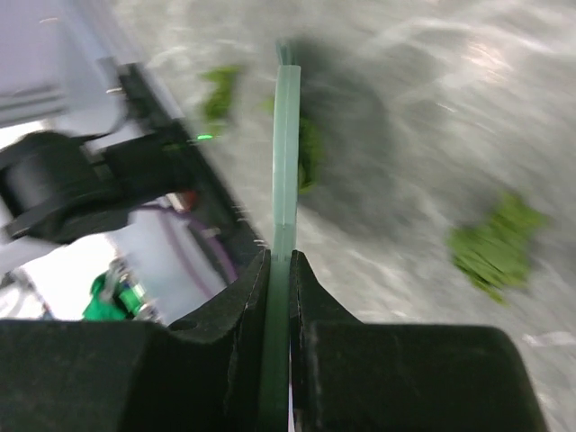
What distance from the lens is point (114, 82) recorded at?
1.287 ft

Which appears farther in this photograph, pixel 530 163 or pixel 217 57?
pixel 217 57

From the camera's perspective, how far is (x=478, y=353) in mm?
31

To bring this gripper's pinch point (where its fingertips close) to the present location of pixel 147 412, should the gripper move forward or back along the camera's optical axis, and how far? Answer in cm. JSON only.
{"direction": "back", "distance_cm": 11.8}

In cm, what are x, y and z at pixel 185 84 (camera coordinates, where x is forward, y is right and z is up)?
(30.4, -9.4, 11.2)

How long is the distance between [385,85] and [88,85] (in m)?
0.441

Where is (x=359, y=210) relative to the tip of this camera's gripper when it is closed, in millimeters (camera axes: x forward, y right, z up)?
(78, 47, 21)

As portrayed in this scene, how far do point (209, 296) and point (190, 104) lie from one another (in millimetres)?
261

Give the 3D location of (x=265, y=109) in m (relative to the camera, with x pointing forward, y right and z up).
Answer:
(0.249, -0.021, 0.074)

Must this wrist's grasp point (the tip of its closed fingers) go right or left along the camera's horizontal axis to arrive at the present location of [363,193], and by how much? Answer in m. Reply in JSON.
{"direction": "right", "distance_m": 0.048}

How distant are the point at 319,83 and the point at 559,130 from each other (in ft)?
0.397

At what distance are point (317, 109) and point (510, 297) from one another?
0.149m

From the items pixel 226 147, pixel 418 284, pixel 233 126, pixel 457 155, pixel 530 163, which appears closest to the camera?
pixel 530 163

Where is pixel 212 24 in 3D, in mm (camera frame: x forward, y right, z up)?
(249, -58, 134)

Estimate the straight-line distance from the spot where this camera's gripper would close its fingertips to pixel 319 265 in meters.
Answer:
0.137

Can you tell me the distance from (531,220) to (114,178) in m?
0.302

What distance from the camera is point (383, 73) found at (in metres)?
0.177

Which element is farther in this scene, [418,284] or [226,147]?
[226,147]

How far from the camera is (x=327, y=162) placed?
0.229m

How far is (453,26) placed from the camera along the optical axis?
0.482 ft

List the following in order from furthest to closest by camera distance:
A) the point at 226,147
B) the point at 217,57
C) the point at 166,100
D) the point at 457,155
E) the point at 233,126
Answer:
the point at 166,100 > the point at 226,147 > the point at 233,126 > the point at 217,57 > the point at 457,155

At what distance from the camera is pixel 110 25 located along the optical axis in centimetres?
35.5

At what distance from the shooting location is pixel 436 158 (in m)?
0.177

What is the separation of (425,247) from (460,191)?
4.2 centimetres

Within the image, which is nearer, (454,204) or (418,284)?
(454,204)

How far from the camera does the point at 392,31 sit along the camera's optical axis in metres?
0.165

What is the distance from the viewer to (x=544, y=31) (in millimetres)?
128
